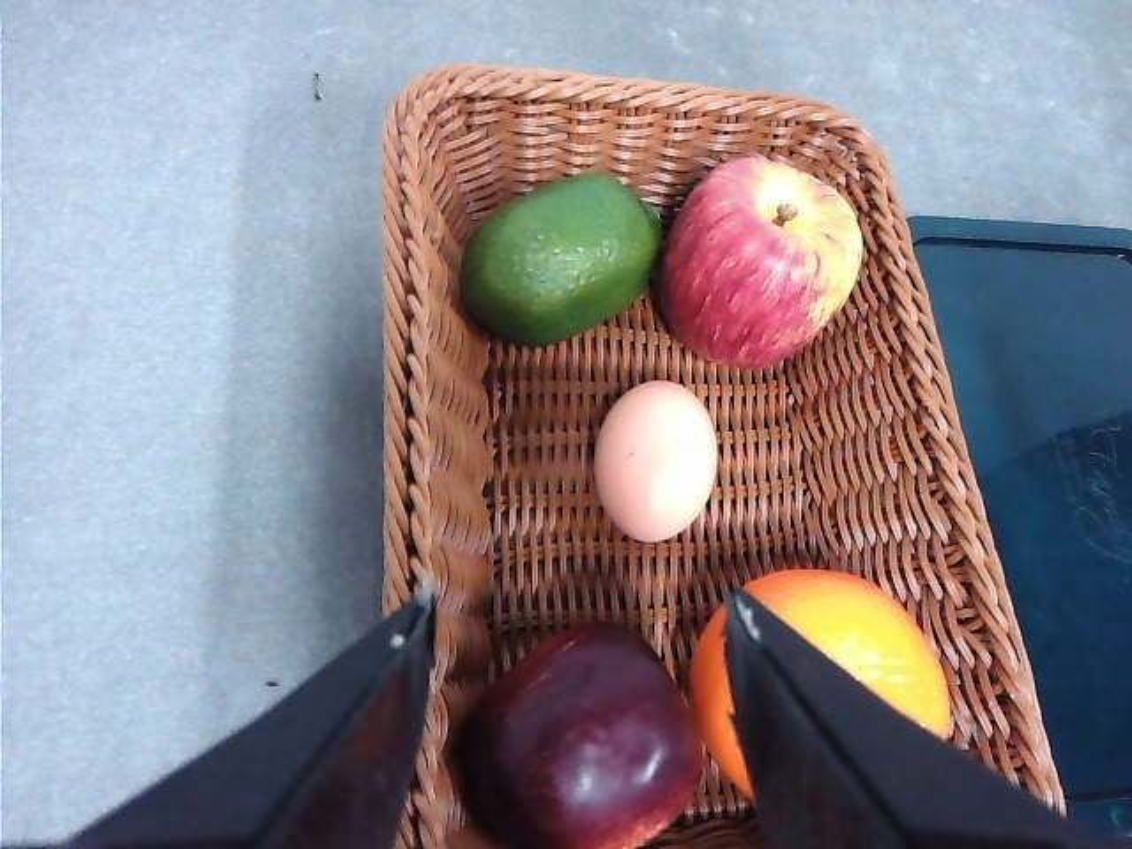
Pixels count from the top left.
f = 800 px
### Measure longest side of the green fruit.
I'd guess 3.1 inches.

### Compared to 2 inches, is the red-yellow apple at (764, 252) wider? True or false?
True

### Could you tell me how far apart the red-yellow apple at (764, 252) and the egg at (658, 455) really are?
About 3.1 inches apart.

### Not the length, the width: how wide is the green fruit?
It measures about 2.0 inches.

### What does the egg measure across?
Maybe 1.7 inches.

